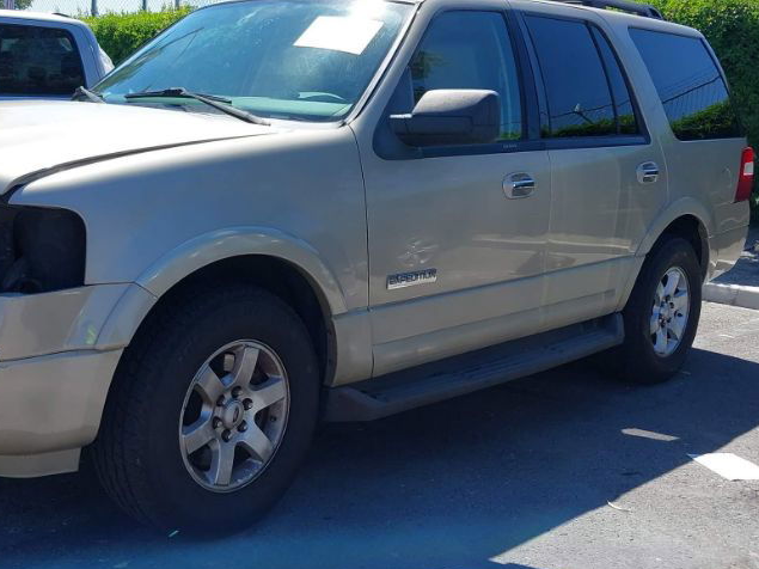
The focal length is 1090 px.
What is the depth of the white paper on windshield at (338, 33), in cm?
445.7
